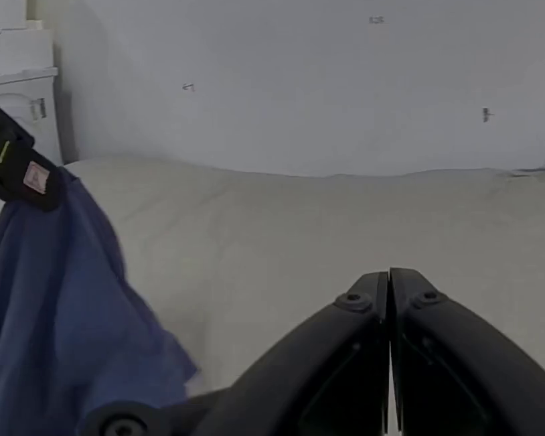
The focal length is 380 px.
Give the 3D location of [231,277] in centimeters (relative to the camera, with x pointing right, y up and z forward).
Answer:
(-7.0, -10.1, 65.5)

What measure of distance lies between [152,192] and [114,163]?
0.36 m

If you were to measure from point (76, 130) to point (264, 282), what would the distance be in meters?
1.31

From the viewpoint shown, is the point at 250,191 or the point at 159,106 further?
the point at 159,106

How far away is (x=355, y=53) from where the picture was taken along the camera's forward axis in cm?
102.6

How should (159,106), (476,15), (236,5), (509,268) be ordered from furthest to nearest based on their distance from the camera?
(159,106)
(236,5)
(476,15)
(509,268)

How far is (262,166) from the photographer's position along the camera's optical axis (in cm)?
127.3

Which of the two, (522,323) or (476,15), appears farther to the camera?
(476,15)

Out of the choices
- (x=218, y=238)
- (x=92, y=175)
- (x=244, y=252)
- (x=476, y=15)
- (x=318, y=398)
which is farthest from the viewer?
(x=92, y=175)

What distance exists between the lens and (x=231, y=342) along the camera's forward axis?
0.51 m

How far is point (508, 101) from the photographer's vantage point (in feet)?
3.04

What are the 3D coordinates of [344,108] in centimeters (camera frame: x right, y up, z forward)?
(21.3, 32.8, 110.4)

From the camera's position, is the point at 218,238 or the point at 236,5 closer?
the point at 218,238

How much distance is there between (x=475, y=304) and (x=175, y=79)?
3.824 feet

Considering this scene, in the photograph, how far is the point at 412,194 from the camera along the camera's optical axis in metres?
0.91

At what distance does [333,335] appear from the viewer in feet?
0.27

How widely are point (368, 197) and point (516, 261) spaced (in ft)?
1.41

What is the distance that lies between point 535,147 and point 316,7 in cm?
81.5

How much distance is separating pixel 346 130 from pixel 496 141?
18.44 inches

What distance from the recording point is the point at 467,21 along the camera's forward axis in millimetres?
873

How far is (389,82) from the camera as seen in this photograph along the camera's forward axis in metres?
1.03

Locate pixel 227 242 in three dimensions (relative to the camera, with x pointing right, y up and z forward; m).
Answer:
(-0.091, -0.051, 0.775)

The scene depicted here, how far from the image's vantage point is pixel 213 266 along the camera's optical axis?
2.267 feet
